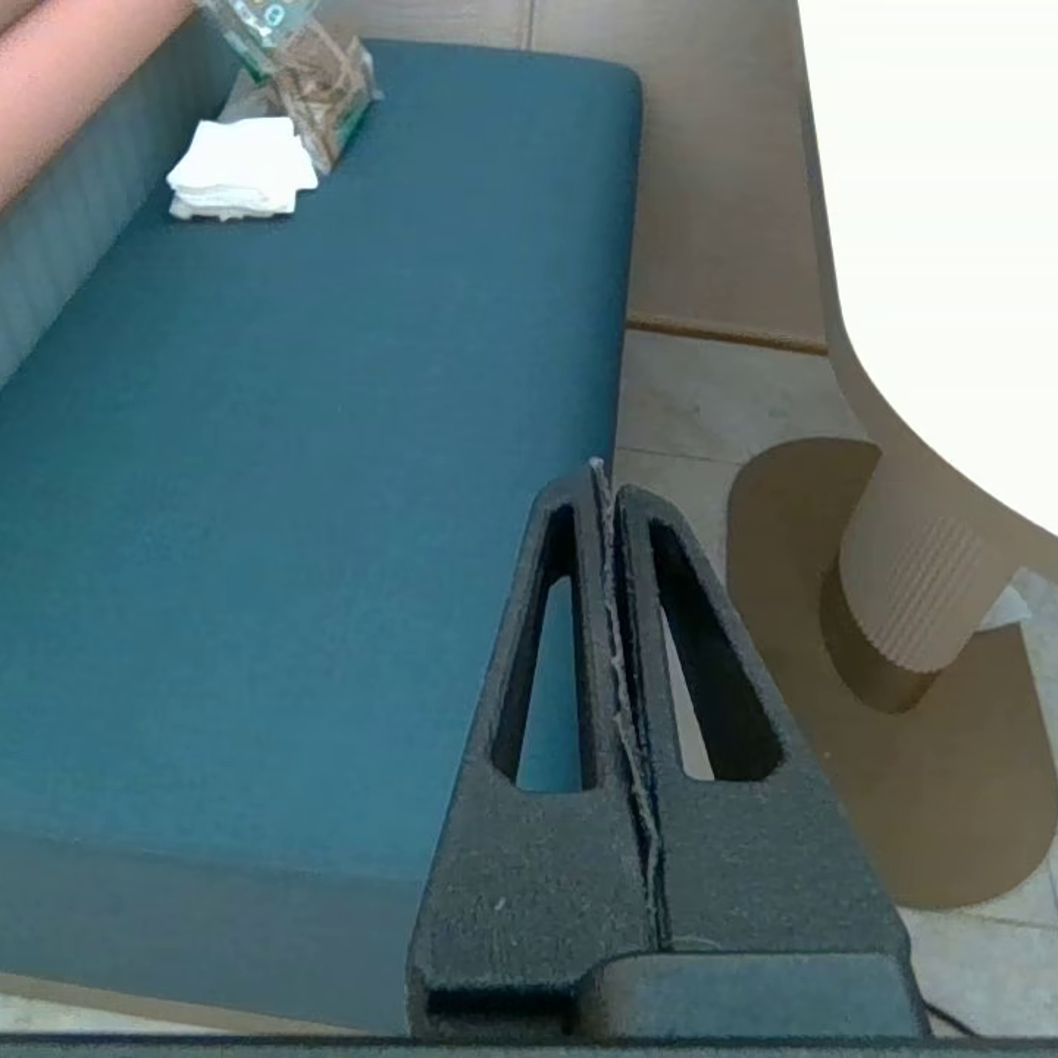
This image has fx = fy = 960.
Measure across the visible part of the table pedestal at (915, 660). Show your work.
Physical size ≈ 68.1 cm
Edges: (800, 441), (1027, 874)
Size in pixels = √((1027 − 800)² + (874 − 441)²) = 489 px
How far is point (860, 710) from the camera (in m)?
1.170
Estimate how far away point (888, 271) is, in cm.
45.4
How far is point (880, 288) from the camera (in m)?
0.444
